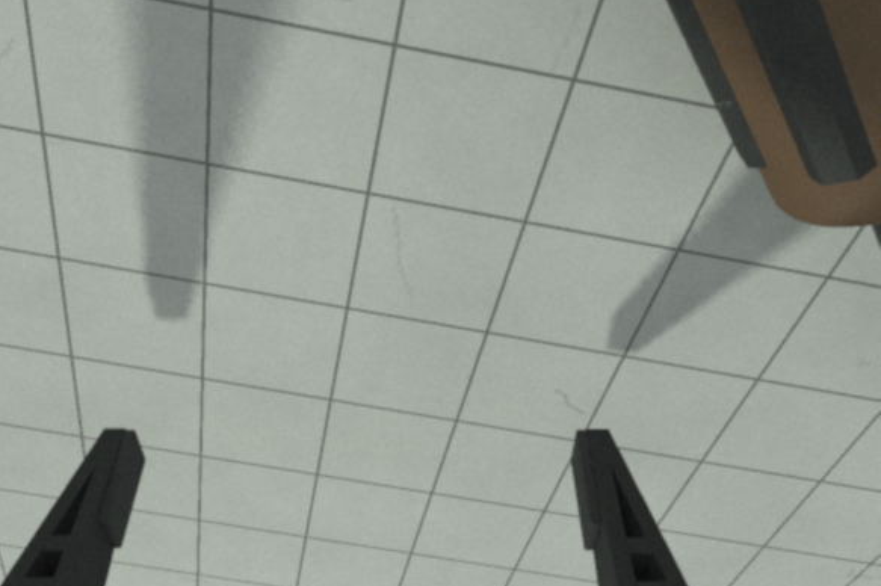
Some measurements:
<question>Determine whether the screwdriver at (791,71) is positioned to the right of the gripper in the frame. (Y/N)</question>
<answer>Y</answer>
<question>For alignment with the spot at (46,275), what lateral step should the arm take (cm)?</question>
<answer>Maybe 4.5 centimetres to the left.</answer>
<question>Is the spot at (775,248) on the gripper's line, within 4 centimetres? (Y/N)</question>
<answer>N</answer>
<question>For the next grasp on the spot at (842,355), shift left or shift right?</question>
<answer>Right, that's it.</answer>
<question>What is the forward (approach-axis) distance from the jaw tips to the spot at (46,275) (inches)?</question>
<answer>0.6 inches in the pointing direction.</answer>
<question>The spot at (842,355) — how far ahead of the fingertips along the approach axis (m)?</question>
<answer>0.010 metres along the approach axis.</answer>
